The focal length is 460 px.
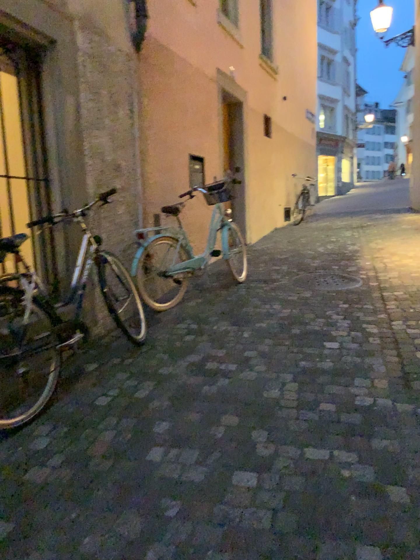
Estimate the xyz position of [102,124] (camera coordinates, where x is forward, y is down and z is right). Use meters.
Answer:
(3.52, -1.13, -0.81)

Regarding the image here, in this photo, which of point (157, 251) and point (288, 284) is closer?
point (157, 251)

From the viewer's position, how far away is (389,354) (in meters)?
2.86

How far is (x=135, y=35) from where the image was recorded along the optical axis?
13.0 feet

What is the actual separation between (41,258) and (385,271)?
3.46 meters

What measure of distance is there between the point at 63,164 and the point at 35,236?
517 mm

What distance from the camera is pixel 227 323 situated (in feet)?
11.7

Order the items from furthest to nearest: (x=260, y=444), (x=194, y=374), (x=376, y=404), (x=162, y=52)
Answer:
1. (x=162, y=52)
2. (x=194, y=374)
3. (x=376, y=404)
4. (x=260, y=444)

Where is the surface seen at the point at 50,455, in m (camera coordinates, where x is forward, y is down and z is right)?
(2.08, 0.81, -0.71)

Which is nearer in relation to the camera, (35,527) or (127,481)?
(35,527)

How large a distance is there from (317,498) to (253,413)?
642 millimetres

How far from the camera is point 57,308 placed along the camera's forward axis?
3.06 m

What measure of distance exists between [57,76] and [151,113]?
137 cm

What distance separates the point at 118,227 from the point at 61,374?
4.39ft

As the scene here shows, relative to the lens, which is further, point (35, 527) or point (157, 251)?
point (157, 251)

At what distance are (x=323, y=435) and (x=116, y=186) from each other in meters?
2.50

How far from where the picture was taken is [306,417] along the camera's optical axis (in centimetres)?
223

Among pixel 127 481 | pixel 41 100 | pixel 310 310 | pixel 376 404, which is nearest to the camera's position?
pixel 127 481

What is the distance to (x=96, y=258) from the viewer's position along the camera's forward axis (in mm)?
3078

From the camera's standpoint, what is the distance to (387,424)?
212 cm

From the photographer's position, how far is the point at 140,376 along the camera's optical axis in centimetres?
280

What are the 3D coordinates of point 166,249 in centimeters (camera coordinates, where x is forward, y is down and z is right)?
(412, -22, -38)

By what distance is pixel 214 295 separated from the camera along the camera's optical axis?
4383 millimetres
